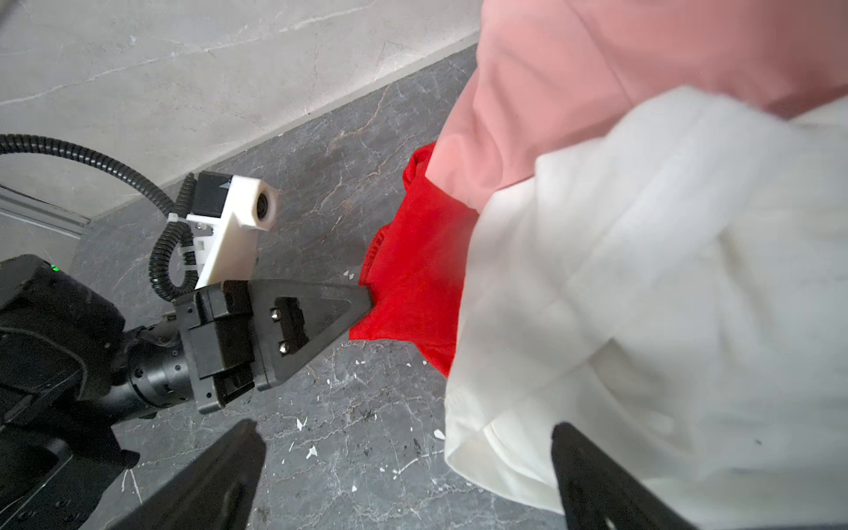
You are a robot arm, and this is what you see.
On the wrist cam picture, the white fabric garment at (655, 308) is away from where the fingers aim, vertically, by 4 cm up.
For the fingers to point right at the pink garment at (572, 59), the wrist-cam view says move up.
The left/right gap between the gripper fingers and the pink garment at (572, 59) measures 8 cm right.
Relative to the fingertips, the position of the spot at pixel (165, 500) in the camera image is lower.
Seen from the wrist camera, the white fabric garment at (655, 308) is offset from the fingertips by 8 cm right.
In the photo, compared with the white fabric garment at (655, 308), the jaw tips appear lower.
